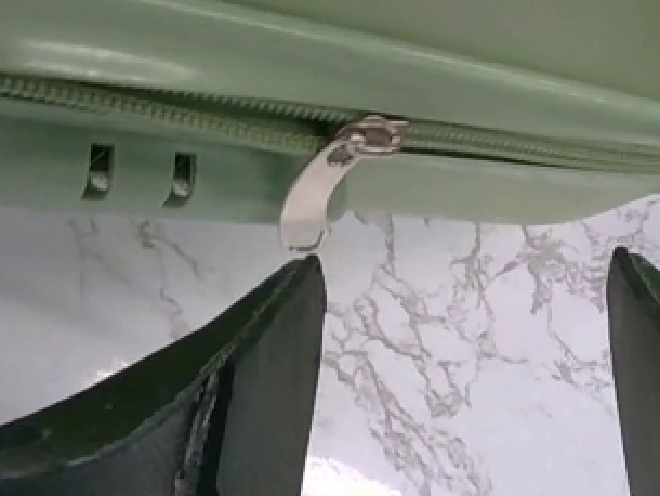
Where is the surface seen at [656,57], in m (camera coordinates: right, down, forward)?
(0.061, -0.036, 0.151)

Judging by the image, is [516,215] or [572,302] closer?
[516,215]

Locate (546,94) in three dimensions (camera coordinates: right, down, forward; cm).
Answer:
(4.1, -2.9, 15.7)

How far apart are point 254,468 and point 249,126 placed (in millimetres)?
74

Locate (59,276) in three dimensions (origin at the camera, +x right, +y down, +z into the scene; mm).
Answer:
(-75, 7, 256)

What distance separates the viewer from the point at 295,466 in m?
0.13

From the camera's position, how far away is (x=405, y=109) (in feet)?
0.52

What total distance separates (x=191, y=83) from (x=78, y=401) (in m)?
0.06

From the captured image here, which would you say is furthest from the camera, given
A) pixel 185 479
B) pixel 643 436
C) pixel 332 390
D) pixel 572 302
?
pixel 572 302

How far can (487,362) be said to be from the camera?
12.13 inches

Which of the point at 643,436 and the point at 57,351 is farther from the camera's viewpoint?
the point at 57,351

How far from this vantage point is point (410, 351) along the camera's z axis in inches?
11.67

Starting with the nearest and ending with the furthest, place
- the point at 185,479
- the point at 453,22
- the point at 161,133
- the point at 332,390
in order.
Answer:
the point at 185,479, the point at 453,22, the point at 161,133, the point at 332,390

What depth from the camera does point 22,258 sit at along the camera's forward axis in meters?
0.25

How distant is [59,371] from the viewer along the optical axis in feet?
0.82

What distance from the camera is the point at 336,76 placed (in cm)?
14.6

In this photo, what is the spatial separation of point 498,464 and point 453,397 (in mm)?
29

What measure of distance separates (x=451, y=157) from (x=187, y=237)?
11.7 cm

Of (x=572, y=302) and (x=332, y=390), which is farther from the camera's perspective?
(x=572, y=302)

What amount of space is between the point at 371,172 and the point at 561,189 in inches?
2.11

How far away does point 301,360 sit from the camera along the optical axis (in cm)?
13.4

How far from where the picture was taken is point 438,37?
0.468 feet

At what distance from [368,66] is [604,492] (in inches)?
9.12
